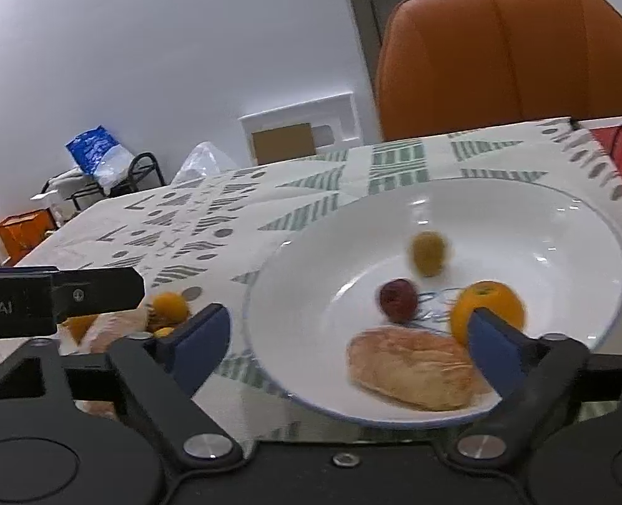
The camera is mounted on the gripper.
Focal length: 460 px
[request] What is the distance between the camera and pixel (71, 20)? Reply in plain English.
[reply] Along the camera's viewing axis, pixel (71, 20) is 5.7 ft out.
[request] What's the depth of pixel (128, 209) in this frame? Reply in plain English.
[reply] The distance between the lens and pixel (128, 209) is 1.9 ft.
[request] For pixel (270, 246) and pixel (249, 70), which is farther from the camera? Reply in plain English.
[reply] Looking at pixel (270, 246) and pixel (249, 70), the one further back is pixel (249, 70).
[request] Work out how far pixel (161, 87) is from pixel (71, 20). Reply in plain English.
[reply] A straight line from pixel (161, 87) to pixel (71, 20) would be 1.9 ft long.
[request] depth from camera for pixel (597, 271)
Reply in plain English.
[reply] The z-distance from the camera to pixel (597, 271) is 0.7 ft.
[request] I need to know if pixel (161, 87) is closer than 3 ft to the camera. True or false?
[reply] false
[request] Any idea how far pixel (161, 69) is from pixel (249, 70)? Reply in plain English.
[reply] Measured point to point, pixel (161, 69) and pixel (249, 70) are 1.3 ft apart.
